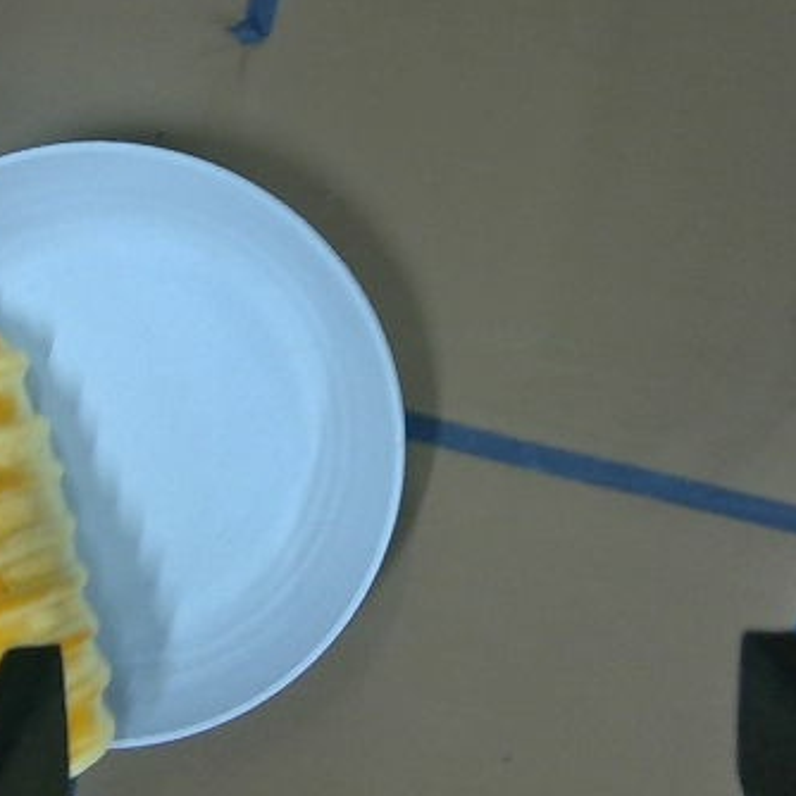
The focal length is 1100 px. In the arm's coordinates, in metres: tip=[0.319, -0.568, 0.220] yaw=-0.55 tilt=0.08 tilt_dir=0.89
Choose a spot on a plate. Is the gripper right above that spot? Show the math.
Plate: pixel (215, 380)
Where the gripper would land: (344, 423)
Gap right in the picture ≈ -0.044 m
Gap up in the picture ≈ 0.015 m
Picture right, in the arm's axes = (cos(yaw), sin(yaw)) = (cos(-0.55), sin(-0.55)) = (0.853, -0.523)
Picture up, in the arm's axes = (-sin(yaw), cos(yaw)) = (0.523, 0.853)
Move = gap right × picture right + gap up × picture up = -0.044 × (0.853, -0.523) + 0.015 × (0.523, 0.853) = (-0.030, 0.036) m
Goal = tip + move = (0.319, -0.568) + (-0.030, 0.036) = (0.289, -0.532) m
Length of the move = √((-0.030)² + 0.036²) = 0.047 m
Lined up (within 0.02 m)? 0.047 ≥ 0.02, so no
